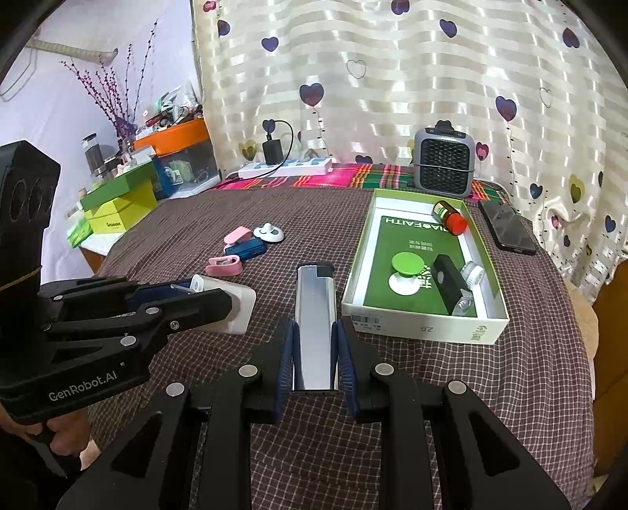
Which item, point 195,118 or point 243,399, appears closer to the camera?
point 243,399

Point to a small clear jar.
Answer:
[472,273]

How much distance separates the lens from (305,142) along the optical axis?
1.990 ft

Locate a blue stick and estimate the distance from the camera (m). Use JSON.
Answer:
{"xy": [247, 248], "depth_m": 0.303}

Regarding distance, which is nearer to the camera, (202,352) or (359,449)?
(359,449)

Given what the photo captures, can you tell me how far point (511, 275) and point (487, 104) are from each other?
451mm

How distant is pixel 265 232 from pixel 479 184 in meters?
0.51

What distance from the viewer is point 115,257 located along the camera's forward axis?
36.5cm

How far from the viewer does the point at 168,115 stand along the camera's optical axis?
54.7 cm

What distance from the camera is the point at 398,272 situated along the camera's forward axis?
234 mm

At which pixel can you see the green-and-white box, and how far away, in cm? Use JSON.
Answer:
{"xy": [428, 326], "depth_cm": 17.1}

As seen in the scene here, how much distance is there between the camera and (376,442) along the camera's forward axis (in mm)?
125

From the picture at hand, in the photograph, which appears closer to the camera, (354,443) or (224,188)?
(354,443)

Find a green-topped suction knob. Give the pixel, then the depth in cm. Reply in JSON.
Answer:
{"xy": [406, 273], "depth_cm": 21.1}

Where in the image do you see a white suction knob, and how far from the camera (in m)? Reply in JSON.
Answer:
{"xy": [269, 232], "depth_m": 0.324}

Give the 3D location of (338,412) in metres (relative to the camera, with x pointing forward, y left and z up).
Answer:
(0.147, -0.018, -0.106)

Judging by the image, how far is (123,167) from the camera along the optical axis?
2.099 feet

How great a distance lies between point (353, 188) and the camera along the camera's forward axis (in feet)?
1.49

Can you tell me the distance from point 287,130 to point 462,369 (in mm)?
669

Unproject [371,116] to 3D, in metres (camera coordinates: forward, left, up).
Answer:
(0.497, -0.144, 0.357)

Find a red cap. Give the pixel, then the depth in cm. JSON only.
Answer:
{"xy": [457, 225], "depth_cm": 28.5}

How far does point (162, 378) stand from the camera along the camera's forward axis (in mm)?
175

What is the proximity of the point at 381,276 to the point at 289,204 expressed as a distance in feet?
0.81
